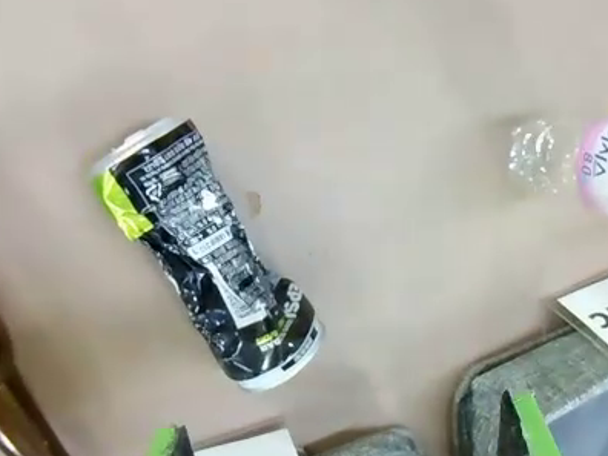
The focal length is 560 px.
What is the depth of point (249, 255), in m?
0.262
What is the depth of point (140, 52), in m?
0.264
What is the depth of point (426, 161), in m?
0.324
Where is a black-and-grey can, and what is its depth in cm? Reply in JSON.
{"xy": [158, 188], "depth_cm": 23.1}
